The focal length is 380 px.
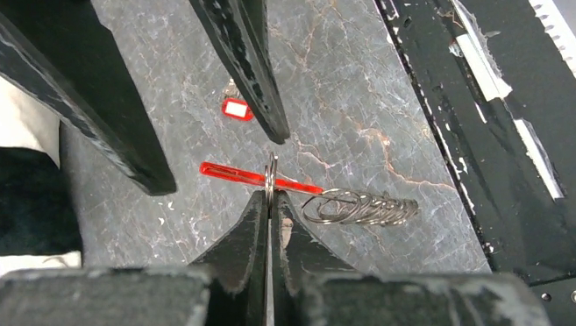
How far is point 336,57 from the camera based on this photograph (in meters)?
0.416

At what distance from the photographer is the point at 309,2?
442 millimetres

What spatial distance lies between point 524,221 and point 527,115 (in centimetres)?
8.9

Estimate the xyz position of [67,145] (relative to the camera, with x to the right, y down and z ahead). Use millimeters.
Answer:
(-367, -30, 612)

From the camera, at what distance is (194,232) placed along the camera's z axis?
1.544 ft

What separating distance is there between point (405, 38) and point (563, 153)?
0.174m

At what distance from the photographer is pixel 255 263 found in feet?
0.270

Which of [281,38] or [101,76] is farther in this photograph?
[281,38]

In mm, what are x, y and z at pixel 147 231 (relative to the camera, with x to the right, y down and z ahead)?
(-189, 92, 506)

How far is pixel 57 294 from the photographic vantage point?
3.2cm

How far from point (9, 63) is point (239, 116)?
1.232 feet

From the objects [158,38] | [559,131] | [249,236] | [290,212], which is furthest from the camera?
[158,38]

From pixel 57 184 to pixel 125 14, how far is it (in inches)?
11.32

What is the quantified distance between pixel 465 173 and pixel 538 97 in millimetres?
86

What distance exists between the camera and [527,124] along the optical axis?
0.325 meters

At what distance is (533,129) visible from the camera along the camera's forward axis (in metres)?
0.322

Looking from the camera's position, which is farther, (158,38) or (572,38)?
(158,38)

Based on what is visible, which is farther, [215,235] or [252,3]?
[215,235]

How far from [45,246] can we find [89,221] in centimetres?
6.9

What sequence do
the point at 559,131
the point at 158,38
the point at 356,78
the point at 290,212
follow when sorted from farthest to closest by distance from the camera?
the point at 158,38, the point at 356,78, the point at 559,131, the point at 290,212

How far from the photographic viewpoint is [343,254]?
0.383m

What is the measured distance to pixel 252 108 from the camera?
0.344 feet

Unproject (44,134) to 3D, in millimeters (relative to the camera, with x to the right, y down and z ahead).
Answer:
(-363, -42, 547)
